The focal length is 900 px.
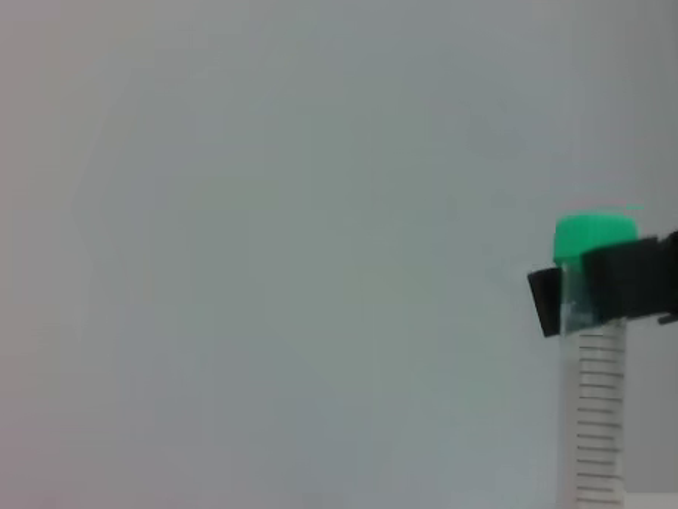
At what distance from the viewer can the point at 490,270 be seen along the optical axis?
2.198 ft

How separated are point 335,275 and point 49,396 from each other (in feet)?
0.655

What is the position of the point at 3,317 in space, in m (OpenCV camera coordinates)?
(-0.149, 0.028, 0.399)

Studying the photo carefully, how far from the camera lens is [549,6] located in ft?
2.543

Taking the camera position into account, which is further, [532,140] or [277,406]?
[532,140]

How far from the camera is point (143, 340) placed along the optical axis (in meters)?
0.448

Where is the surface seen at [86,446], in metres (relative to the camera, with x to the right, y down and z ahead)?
(-0.118, 0.090, 0.419)

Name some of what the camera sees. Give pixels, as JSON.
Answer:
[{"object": "tube", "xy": [594, 443]}]

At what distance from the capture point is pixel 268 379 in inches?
19.77

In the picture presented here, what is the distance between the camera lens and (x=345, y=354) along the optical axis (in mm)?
549

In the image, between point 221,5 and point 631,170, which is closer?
point 221,5

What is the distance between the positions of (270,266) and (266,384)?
0.067 metres

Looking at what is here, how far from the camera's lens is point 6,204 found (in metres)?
0.406

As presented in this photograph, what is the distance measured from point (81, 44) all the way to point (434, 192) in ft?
0.906

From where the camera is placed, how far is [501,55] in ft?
2.349

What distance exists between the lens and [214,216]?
0.490 meters

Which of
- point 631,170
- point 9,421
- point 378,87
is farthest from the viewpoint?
point 631,170
